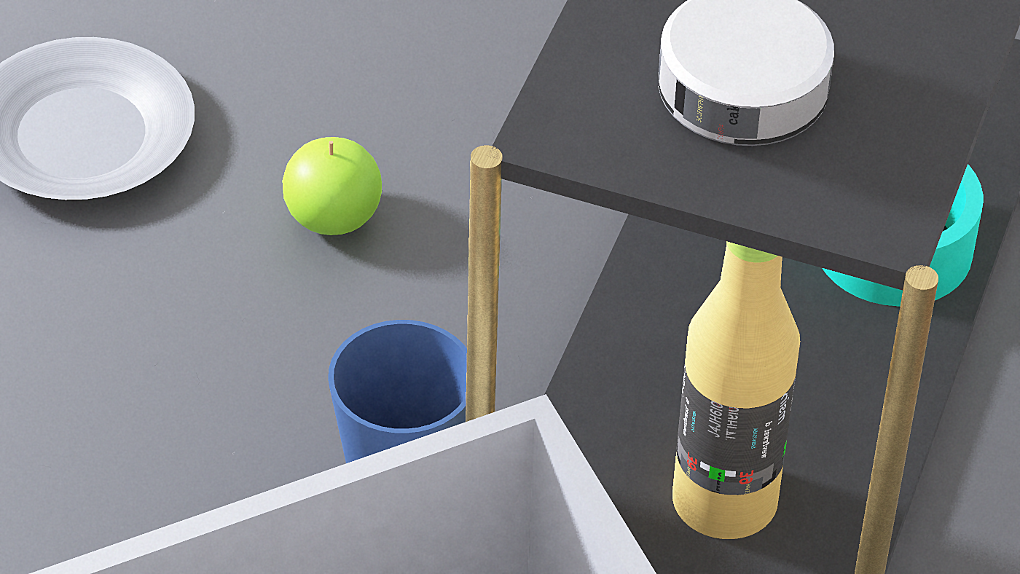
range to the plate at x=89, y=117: 6.6 ft
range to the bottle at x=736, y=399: 5.6 ft
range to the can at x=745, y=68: 5.1 ft
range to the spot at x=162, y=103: 6.6 ft
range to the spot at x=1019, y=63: 6.7 ft
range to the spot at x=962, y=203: 6.3 ft
